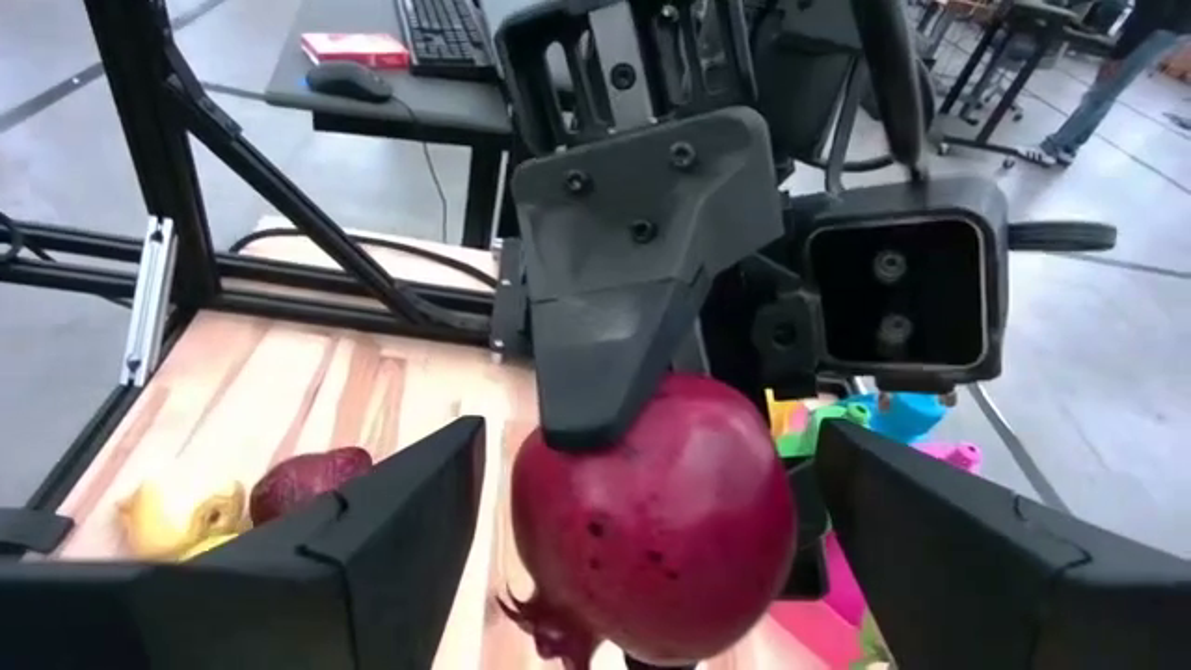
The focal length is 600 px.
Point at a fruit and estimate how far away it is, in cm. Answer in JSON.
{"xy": [655, 518], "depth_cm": 9.3}
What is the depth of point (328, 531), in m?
0.064
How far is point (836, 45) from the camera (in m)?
0.199
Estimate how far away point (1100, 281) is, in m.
3.361
